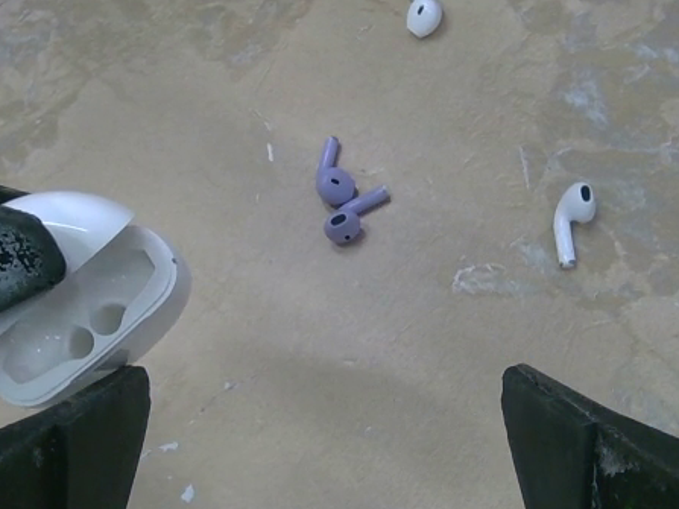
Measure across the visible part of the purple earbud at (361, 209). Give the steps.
Real size ~ 3.3 cm
Endpoints: (331, 240), (383, 187)
Size in pixels = sqrt((383 - 331)**2 + (240 - 187)**2) = 74 px
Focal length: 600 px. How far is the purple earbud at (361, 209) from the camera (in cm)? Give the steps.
Distance = focal length * real size / size in pixels = 600 * 3.3 / 74 = 26.8 cm
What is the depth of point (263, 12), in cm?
29.8
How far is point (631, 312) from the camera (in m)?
0.227
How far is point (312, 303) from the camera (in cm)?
25.8
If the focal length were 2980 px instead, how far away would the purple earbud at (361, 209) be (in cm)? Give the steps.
Distance = focal length * real size / size in pixels = 2980 * 3.3 / 74 = 132.9 cm
